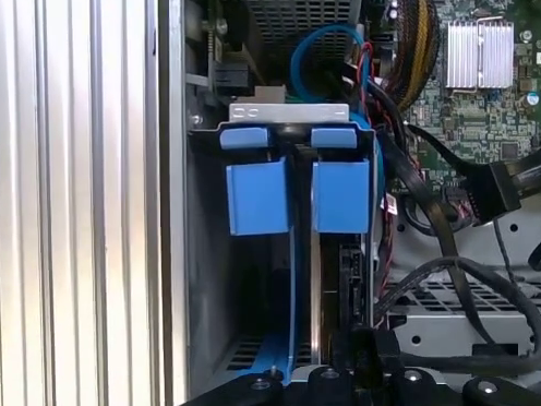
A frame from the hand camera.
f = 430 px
**Question:** I want to know how far the green circuit board is from the camera.
Options: 2.18 m | 0.57 m | 0.29 m | 1.12 m
**Answer:** 0.29 m

**Question:** What's the z-distance of the black connector near (490, 187) from the camera?
Options: 0.41 m | 0.22 m | 0.12 m
**Answer:** 0.12 m

